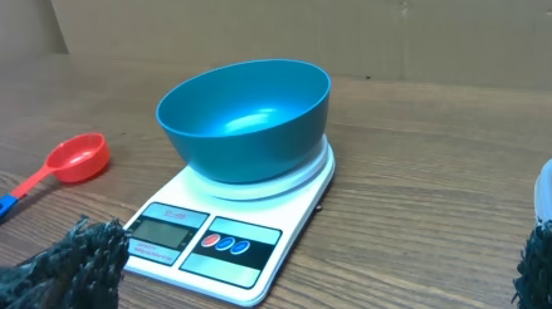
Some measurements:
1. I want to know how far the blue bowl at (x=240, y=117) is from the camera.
470 millimetres
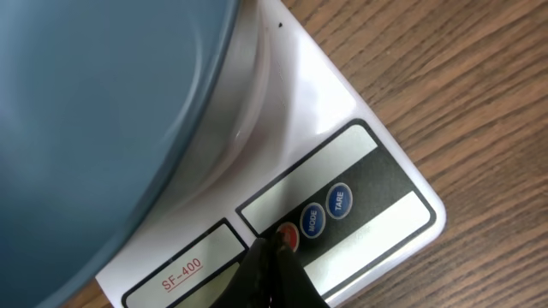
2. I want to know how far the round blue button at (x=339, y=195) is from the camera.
120 millimetres
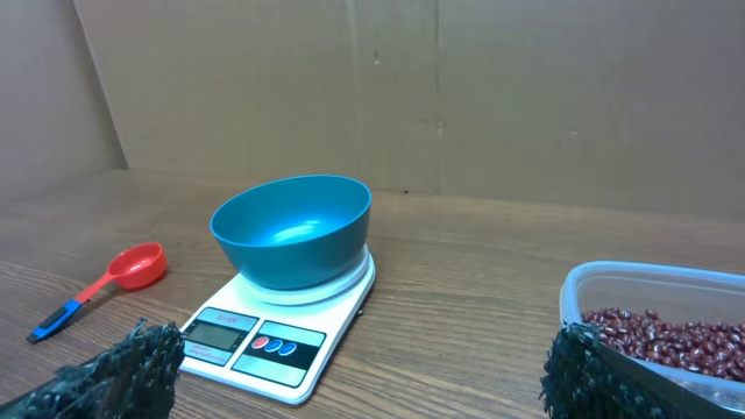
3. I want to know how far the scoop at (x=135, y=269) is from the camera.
456 millimetres
